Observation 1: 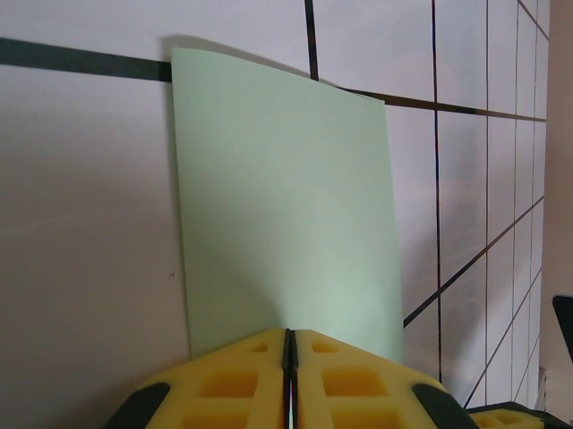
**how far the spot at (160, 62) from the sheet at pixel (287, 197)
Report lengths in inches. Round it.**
2

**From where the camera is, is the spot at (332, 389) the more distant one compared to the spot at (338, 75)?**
no

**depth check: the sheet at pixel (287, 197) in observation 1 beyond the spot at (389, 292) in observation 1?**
no

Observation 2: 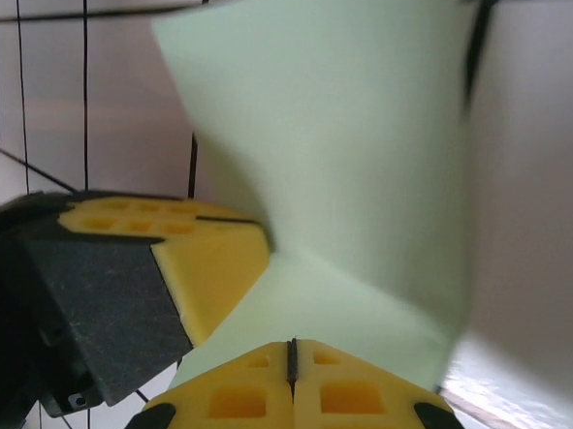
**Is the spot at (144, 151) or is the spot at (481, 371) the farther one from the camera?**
spot at (144, 151)

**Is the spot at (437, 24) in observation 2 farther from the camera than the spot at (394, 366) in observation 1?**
yes

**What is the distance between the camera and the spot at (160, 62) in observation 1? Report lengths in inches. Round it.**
3

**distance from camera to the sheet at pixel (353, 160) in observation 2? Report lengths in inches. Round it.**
4

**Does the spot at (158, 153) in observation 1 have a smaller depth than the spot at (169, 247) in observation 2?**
yes

